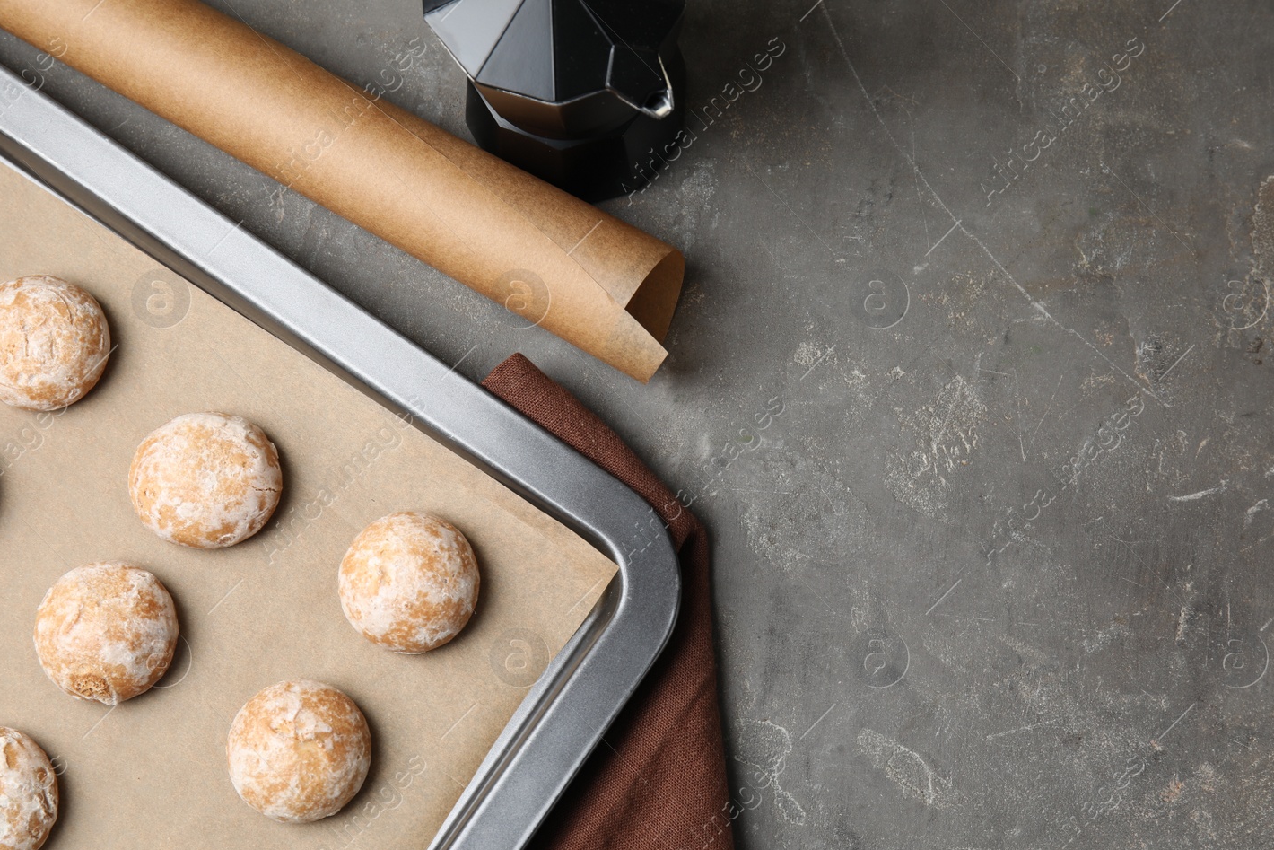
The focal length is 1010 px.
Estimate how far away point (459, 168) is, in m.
0.337
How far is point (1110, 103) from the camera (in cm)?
37.0
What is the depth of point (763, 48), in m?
0.371
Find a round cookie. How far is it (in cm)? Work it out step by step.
Location: (205, 480)
Opposite edges: (130, 486), (280, 474)
Apparent size = sqrt((280 - 130)^2 + (486 - 474)^2) = 150 px
Real size ≈ 4.7 cm
Depth = focal length * real size / apparent size = 1010 * 4.7 / 150 = 31.6 cm
